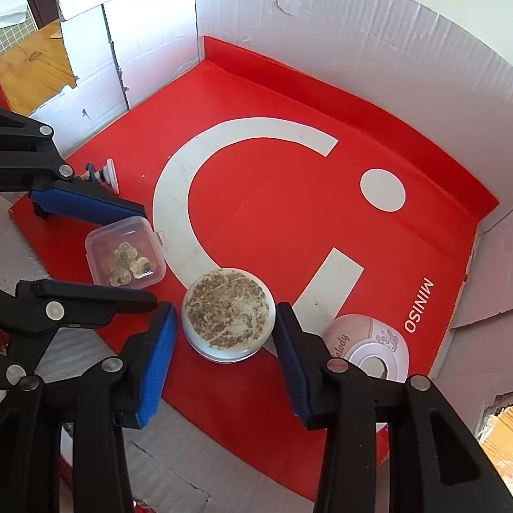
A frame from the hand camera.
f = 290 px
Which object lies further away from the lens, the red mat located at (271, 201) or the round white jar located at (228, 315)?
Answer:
The red mat.
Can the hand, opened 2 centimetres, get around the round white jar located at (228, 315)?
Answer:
Nope
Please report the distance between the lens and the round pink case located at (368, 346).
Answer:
That's 94 millimetres.
